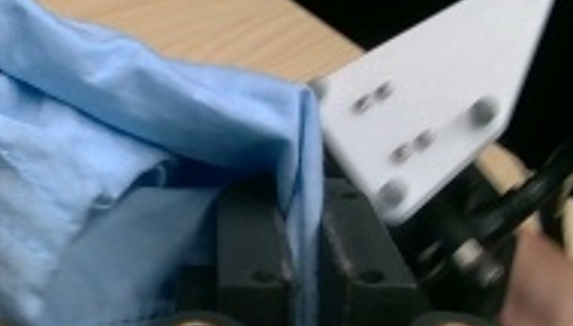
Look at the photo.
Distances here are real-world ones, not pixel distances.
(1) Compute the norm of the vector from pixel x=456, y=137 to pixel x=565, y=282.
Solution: 91 mm
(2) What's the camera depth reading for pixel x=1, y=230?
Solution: 89 mm
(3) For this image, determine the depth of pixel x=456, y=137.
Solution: 182 mm
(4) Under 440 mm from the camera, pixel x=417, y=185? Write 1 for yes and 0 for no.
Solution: 1
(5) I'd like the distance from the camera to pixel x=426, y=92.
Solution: 191 mm
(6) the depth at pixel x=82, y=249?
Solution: 93 mm
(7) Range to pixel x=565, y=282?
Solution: 238 mm
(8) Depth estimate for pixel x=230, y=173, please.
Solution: 113 mm
